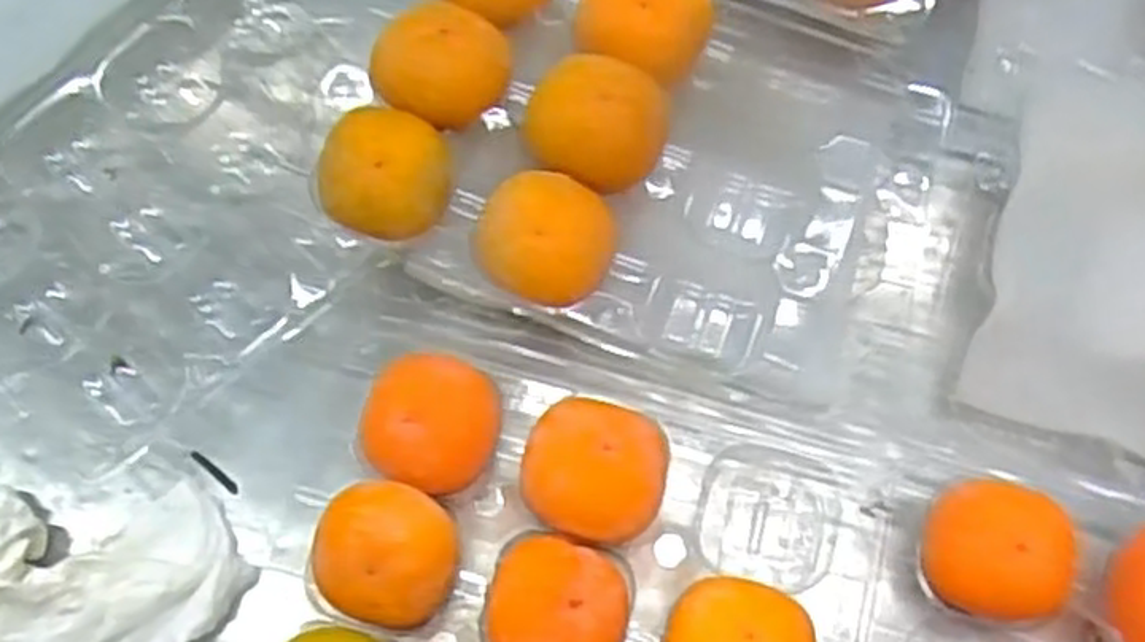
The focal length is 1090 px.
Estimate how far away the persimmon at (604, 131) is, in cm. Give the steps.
Opposite edges: (532, 94), (662, 152)
Actual size ≈ 5.8 cm
Size in pixels = √((662 - 532)² + (152 - 94)²) = 142 px
Distance from the camera = focal length × actual size / size in pixels = 1090 × 5.8 / 142 = 44.5 cm
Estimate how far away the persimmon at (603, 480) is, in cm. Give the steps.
Opposite edges: (520, 470), (668, 470)
Actual size ≈ 5.8 cm
Size in pixels = 668 - 520 = 148 px
Distance from the camera = focal length × actual size / size in pixels = 1090 × 5.8 / 148 = 42.7 cm
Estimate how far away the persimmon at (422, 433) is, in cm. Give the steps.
Opposite edges: (430, 353), (431, 495)
Actual size ≈ 5.7 cm
Size in pixels = √((431 - 430)² + (495 - 353)²) = 142 px
Distance from the camera = focal length × actual size / size in pixels = 1090 × 5.7 / 142 = 43.8 cm
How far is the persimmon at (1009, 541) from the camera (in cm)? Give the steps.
Opposite edges: (921, 549), (1079, 550)
Actual size ≈ 6.1 cm
Size in pixels = √((1079 - 921)² + (550 - 549)²) = 158 px
Distance from the camera = focal length × actual size / size in pixels = 1090 × 6.1 / 158 = 42.1 cm
